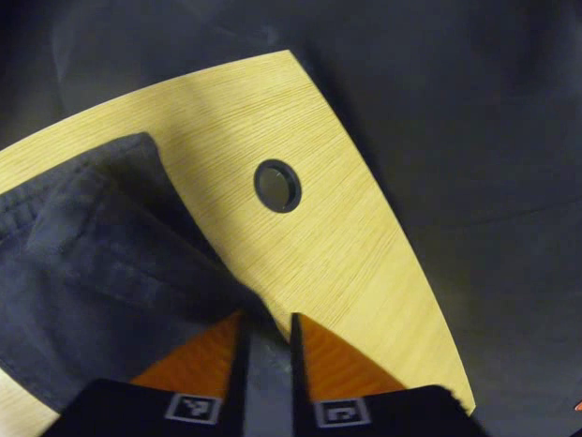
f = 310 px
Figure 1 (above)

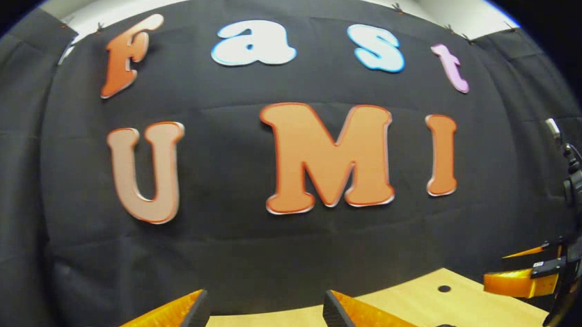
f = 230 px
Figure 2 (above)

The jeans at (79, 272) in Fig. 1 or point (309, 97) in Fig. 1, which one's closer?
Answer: jeans at (79, 272) in Fig. 1
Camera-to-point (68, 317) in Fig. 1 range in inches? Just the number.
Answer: 6.5
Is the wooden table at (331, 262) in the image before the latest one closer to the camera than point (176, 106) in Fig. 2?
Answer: Yes
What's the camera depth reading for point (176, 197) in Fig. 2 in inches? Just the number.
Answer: 23.1
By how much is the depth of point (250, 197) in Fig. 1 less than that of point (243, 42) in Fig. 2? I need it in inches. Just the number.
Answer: 13.5
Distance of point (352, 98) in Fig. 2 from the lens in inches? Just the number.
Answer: 25.0
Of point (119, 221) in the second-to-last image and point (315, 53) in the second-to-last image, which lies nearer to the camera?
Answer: point (119, 221) in the second-to-last image
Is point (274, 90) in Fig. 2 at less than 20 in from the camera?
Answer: No
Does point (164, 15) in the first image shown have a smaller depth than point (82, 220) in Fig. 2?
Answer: Yes
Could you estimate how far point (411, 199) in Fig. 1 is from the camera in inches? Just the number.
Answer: 15.7
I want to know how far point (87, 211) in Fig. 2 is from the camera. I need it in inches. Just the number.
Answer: 20.2
